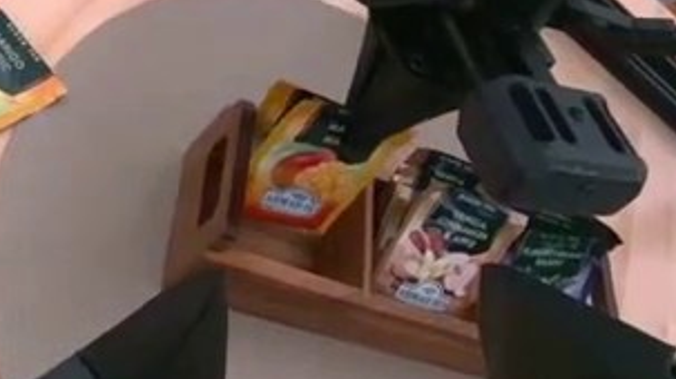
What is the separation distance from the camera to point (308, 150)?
1.078 ft

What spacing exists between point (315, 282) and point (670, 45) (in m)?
0.46

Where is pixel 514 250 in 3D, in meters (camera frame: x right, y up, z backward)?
(0.089, -0.031, -0.376)

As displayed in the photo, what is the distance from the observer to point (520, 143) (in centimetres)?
20.1

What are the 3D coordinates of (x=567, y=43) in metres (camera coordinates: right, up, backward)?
(0.200, 0.128, -0.645)

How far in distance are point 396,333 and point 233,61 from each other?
0.586ft

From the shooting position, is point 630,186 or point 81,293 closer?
point 630,186

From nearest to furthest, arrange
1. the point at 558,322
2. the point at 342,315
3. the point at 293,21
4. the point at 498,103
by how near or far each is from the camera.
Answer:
1. the point at 558,322
2. the point at 498,103
3. the point at 342,315
4. the point at 293,21

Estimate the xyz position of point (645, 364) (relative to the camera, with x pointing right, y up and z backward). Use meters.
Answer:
(0.031, -0.018, -0.075)

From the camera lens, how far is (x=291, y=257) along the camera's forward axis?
366mm

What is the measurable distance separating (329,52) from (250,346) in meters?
0.20

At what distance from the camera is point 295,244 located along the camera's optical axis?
1.212 feet

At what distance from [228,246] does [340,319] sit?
0.257ft

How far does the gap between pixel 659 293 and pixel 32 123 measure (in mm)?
467

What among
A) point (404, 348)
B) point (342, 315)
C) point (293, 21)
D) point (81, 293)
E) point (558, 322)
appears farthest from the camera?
point (293, 21)

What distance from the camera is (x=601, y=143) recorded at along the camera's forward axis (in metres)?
0.21

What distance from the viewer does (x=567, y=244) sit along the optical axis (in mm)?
388

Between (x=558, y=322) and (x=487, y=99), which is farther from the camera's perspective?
(x=487, y=99)

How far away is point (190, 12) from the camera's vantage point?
412mm

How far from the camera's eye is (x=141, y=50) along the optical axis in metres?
0.38

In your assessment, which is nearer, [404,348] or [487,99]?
[487,99]

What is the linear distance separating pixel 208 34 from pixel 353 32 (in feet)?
0.37

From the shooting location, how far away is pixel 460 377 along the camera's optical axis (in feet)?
1.36
